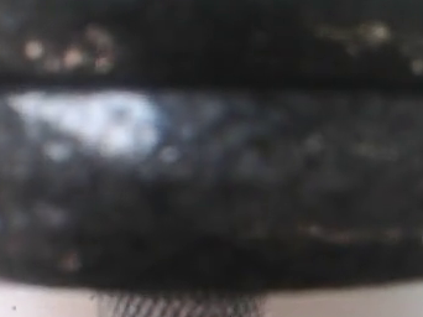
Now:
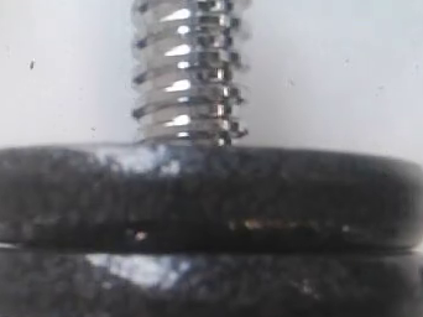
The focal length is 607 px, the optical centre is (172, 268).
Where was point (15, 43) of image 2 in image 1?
out of view
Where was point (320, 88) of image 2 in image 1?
out of view
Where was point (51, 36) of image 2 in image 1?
out of view
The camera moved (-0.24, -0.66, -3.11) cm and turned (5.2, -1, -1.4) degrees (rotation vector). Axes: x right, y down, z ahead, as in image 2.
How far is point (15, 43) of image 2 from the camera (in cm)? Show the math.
Match in image 1: out of view, so can't triangulate
Depth: about 16.1 cm
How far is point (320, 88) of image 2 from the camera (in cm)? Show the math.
Match in image 1: out of view, so can't triangulate
Depth: about 16.8 cm
